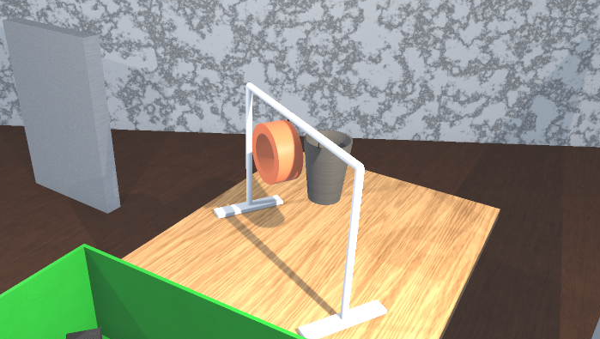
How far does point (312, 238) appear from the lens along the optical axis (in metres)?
1.101

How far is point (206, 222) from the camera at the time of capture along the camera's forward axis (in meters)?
1.137

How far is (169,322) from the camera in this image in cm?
72.7

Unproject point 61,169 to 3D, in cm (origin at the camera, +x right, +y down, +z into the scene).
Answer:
(-113.2, 0.0, 247.1)

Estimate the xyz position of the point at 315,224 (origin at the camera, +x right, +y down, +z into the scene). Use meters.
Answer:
(0.035, 0.122, 1.150)

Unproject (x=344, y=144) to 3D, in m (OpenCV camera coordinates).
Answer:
(0.079, -0.044, 0.908)

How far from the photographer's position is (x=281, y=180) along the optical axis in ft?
3.011

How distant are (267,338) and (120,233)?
5.920 feet

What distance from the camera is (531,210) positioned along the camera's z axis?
8.570ft

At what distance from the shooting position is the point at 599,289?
6.790 feet

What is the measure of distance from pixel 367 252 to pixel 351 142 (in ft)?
0.963

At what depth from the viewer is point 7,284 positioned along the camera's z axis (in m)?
1.952

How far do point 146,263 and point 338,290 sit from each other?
1.221 ft

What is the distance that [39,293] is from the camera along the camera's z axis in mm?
708

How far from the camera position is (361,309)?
0.893 meters

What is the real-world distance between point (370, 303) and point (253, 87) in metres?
0.474
